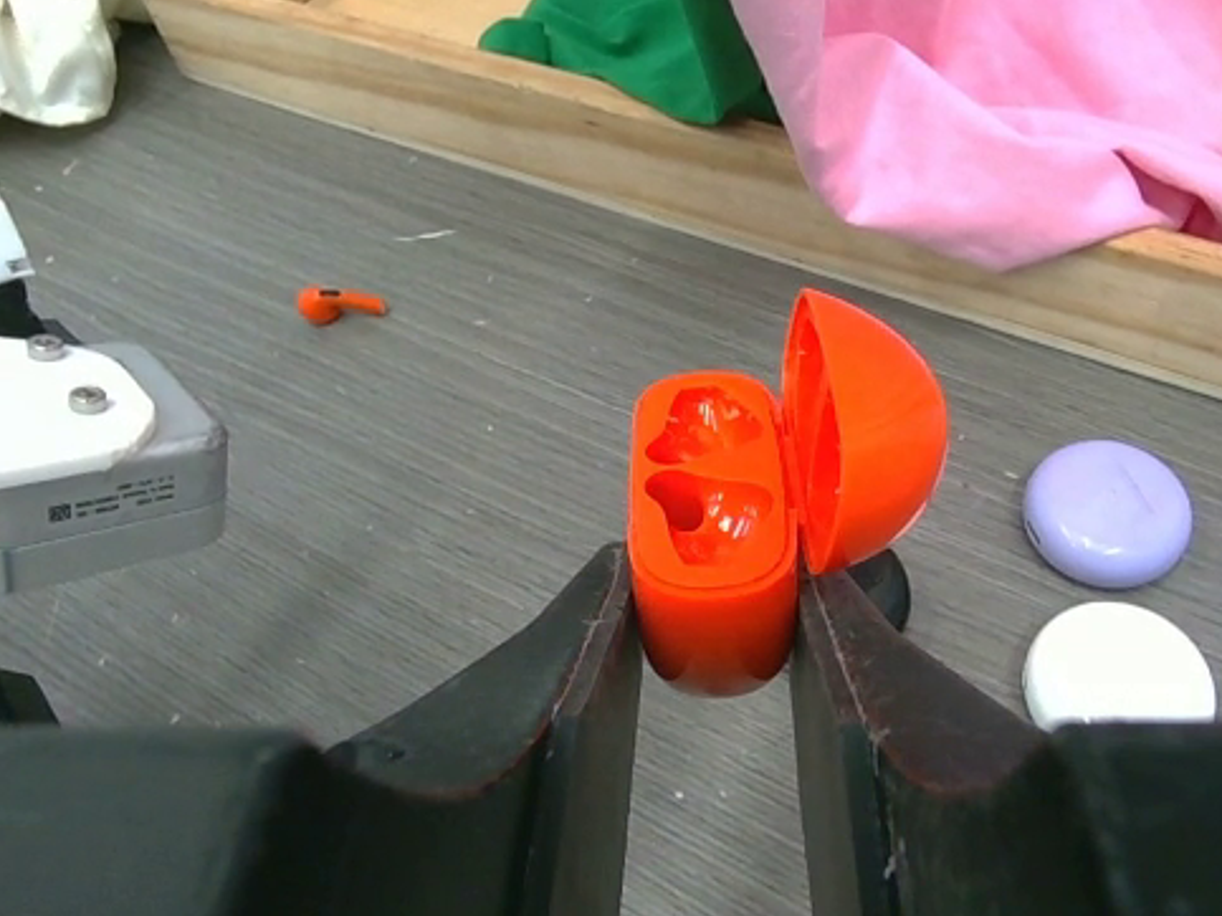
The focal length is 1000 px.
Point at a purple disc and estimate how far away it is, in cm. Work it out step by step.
Position in the image: (1106, 504)
Edge pixels: (1025, 514), (1192, 514)
Size in pixels = 1192 − 1025 = 167 px
Physical size ≈ 4.8 cm
Distance from the camera = focal length × physical size / size in pixels = 1000 × 4.8 / 167 = 28.7 cm
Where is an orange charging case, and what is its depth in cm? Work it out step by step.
Position in the image: (752, 484)
Edge pixels: (639, 612), (891, 332)
Size in pixels = √((891 − 639)² + (612 − 332)²) = 377 px
Physical size ≈ 4.5 cm
Distance from the camera = focal length × physical size / size in pixels = 1000 × 4.5 / 377 = 11.9 cm
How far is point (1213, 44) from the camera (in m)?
0.375
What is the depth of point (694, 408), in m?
0.144
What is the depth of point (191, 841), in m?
0.033
